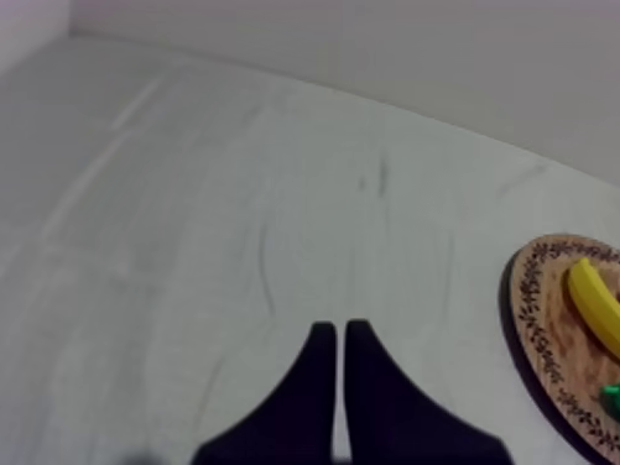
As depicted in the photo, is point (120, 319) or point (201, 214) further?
point (201, 214)

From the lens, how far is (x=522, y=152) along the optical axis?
2.166ft

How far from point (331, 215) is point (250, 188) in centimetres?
8.1

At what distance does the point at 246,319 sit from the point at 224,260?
0.06 m

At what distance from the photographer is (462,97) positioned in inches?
25.50

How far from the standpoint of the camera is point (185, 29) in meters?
0.63

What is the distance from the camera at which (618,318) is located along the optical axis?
0.37 meters

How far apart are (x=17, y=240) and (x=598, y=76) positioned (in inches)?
29.38

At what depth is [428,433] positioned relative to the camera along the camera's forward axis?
0.07 m

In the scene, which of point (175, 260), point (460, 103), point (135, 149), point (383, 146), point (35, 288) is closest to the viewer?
point (35, 288)

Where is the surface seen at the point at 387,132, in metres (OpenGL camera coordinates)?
(0.099, 0.127, -0.597)

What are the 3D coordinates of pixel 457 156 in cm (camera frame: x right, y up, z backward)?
(19.1, 9.9, -59.7)

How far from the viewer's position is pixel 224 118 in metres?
0.54

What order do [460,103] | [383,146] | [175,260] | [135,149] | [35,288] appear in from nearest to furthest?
[35,288] → [175,260] → [135,149] → [383,146] → [460,103]

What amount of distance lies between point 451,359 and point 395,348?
4.7 centimetres

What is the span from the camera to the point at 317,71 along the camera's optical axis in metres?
0.66

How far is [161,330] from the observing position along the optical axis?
320mm

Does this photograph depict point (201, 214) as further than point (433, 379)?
Yes

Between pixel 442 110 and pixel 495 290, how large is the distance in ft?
1.10

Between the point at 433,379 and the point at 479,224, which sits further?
the point at 479,224

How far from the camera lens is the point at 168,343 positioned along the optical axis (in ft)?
1.03

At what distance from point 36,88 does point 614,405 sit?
70.5cm

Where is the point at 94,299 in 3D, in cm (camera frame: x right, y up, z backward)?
(-15.8, -4.9, -32.4)
